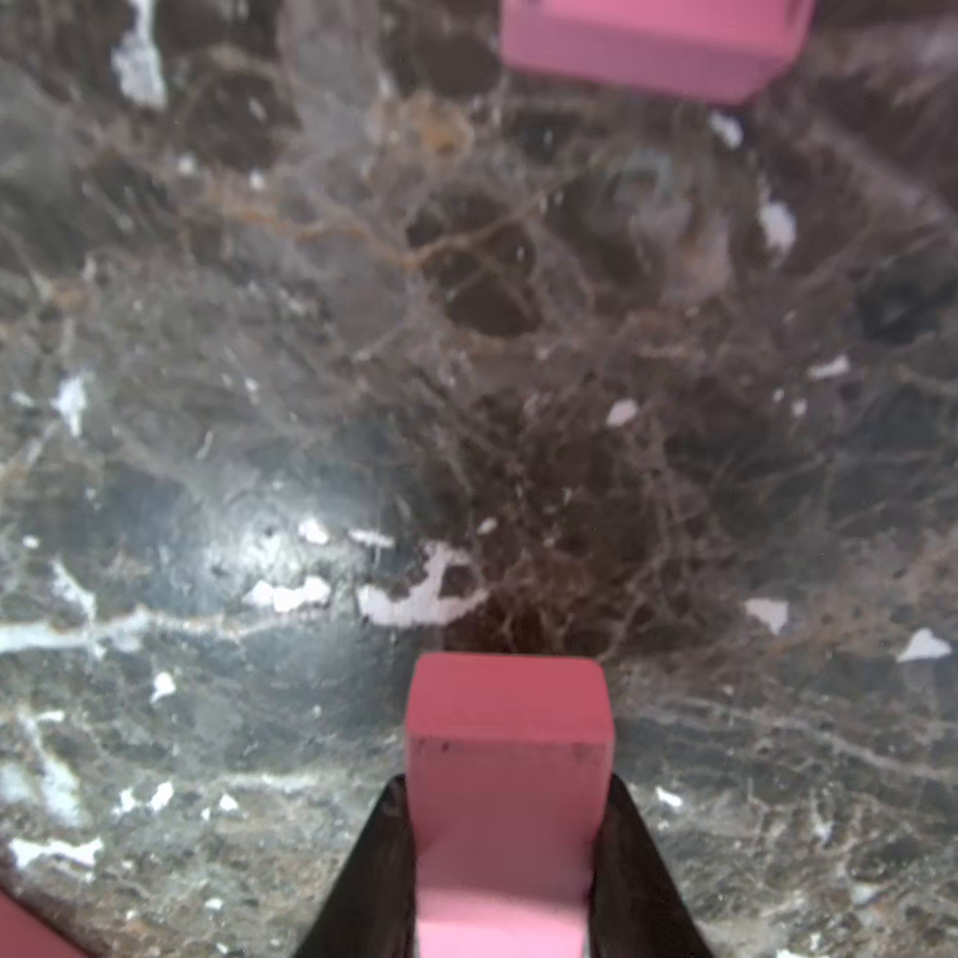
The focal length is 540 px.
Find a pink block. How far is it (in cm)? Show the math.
Position in the image: (511, 726)
Edges: (408, 805), (603, 807)
Apparent span = √((603 - 408)² + (807 - 805)²) = 195 px
Physical span ≈ 2.8 cm
Distance from the camera = focal length × physical span / apparent span = 540 × 2.8 / 195 = 7.8 cm
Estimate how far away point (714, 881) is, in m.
0.111
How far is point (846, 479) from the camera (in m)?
0.079
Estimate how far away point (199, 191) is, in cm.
6.8
